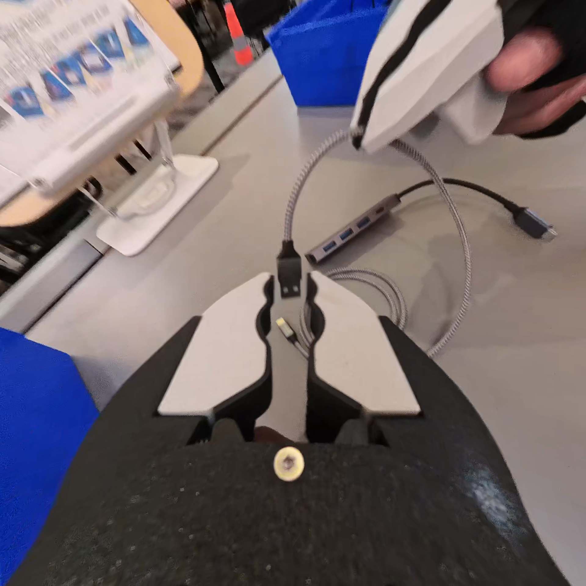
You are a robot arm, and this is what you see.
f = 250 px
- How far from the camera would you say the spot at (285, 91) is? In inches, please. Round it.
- 19 in
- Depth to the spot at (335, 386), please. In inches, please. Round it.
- 3 in
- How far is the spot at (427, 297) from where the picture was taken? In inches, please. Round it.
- 8 in
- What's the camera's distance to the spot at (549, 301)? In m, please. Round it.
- 0.17 m
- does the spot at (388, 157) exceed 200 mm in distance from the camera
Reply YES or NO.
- YES
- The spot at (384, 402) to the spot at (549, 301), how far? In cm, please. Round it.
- 19 cm
